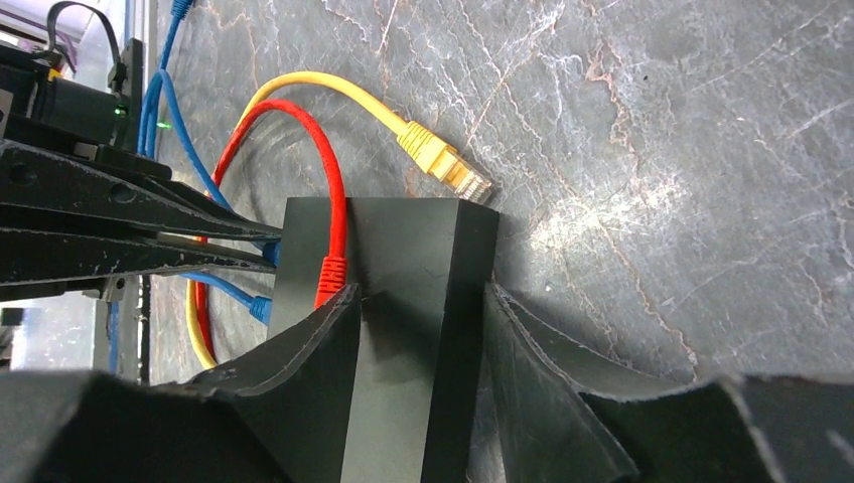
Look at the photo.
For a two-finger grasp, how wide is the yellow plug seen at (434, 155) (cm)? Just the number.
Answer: 1.2
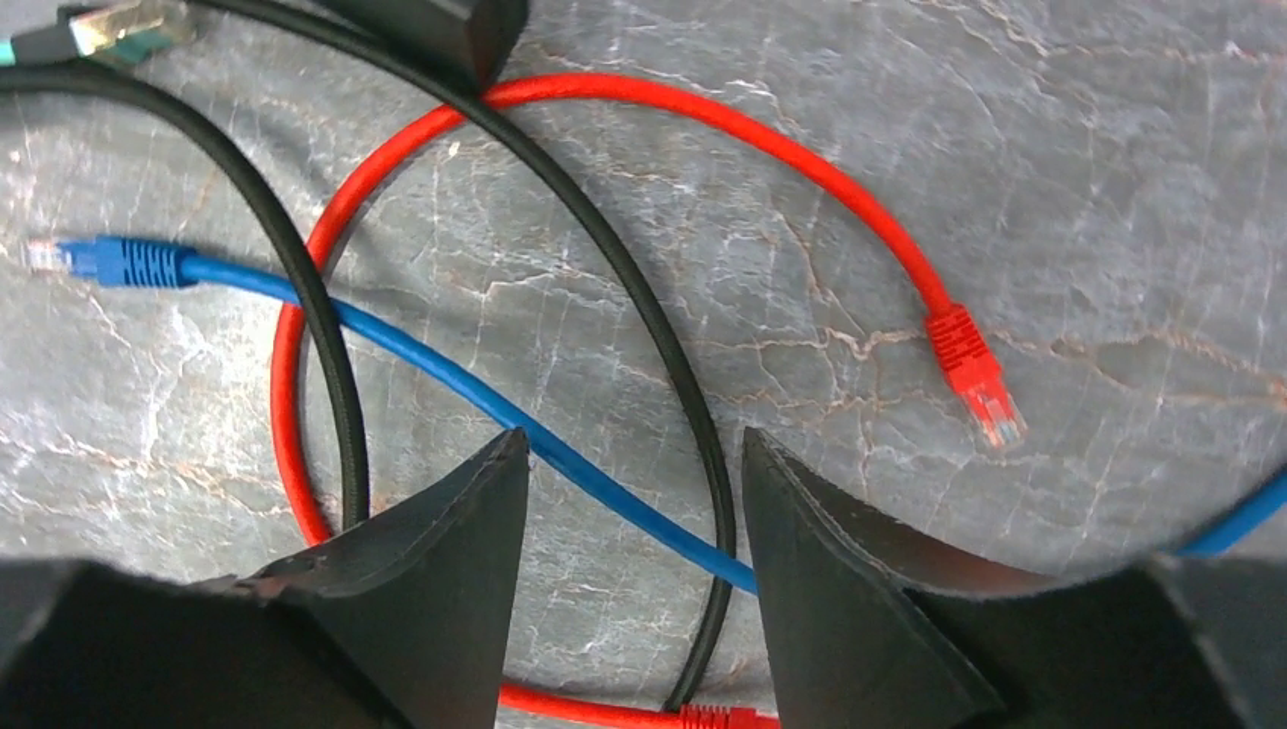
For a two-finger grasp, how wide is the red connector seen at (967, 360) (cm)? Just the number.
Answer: 1.3
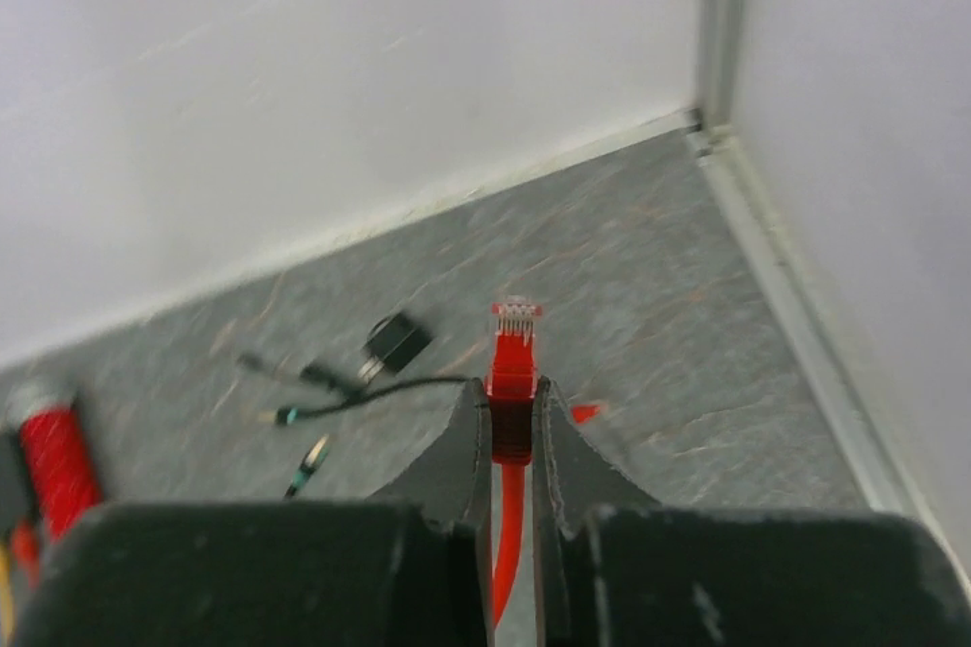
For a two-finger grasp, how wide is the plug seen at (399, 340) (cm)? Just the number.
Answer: 4.2
